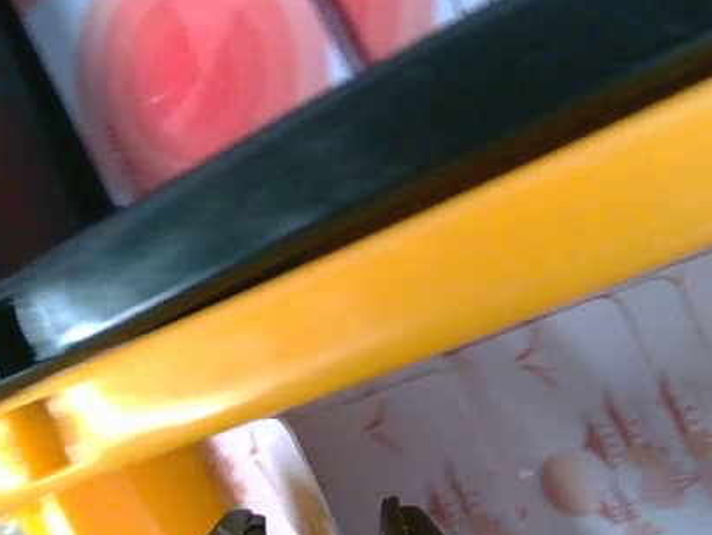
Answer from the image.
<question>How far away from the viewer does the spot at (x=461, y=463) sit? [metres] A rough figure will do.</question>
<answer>0.12 metres</answer>
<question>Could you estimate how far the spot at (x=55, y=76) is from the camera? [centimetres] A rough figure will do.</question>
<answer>14 centimetres</answer>
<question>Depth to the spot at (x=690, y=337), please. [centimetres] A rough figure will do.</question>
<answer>11 centimetres</answer>
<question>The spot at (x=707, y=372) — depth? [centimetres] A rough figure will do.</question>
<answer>11 centimetres</answer>
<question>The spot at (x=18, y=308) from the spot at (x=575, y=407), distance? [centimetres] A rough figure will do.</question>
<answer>9 centimetres</answer>
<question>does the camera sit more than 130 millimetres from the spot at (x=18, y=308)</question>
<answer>no</answer>
